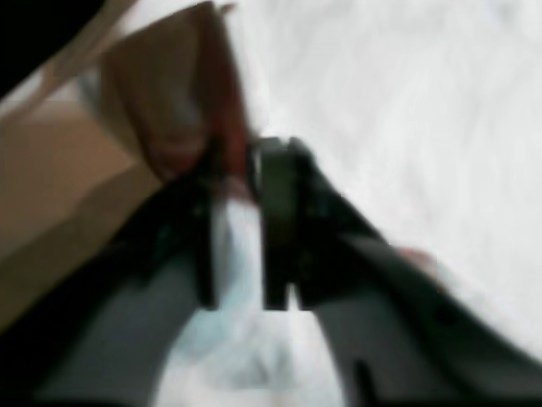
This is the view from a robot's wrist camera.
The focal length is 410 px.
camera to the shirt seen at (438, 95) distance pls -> 19.2cm.
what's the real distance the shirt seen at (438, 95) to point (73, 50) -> 15.6cm.
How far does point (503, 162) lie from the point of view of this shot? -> 20.3cm.
